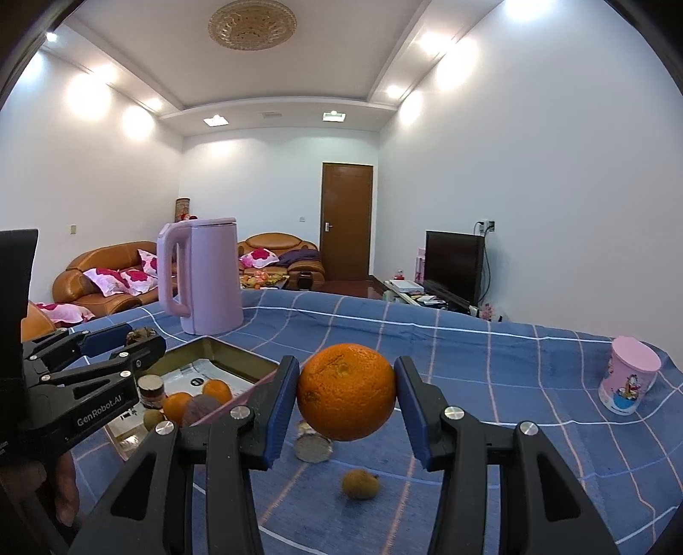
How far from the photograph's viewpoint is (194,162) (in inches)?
145.09

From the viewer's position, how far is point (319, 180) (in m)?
4.151

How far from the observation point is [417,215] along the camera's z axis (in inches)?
106.87

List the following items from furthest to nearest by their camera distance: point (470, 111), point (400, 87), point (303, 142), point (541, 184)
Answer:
1. point (303, 142)
2. point (400, 87)
3. point (470, 111)
4. point (541, 184)

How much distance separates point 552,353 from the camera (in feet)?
1.017

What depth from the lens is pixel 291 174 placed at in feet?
13.280

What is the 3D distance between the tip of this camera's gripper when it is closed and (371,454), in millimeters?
137

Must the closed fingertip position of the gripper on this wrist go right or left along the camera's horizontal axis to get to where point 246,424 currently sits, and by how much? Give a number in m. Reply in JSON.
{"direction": "left", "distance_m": 0.031}

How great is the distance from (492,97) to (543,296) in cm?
137.0

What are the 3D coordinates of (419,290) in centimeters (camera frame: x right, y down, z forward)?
(63.3, -2.8, 215.3)

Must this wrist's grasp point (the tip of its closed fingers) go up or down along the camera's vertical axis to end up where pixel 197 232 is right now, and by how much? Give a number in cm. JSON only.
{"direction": "up", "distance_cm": 14.4}

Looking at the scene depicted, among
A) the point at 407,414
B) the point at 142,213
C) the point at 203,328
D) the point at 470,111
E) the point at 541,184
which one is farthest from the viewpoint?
the point at 142,213

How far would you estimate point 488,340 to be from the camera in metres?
0.361

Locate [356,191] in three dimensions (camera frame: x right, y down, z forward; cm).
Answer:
(20.7, -176.0, 429.9)

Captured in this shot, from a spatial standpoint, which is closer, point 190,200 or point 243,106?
point 243,106

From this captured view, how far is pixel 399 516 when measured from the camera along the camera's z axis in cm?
13.9

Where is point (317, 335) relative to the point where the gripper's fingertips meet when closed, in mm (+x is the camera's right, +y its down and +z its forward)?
(-47, 35, 318)

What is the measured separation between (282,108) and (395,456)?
4239mm

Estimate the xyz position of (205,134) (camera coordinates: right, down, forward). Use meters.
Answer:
(-2.493, -2.877, 3.601)

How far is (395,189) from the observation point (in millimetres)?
3375

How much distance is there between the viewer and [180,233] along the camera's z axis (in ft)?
1.224

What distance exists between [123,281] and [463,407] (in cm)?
267.9

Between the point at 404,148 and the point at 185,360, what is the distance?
11.323ft

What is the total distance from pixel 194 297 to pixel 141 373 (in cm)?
20.7

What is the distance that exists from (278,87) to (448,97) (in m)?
2.233

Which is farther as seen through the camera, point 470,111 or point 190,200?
point 190,200

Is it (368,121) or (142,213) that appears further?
(368,121)
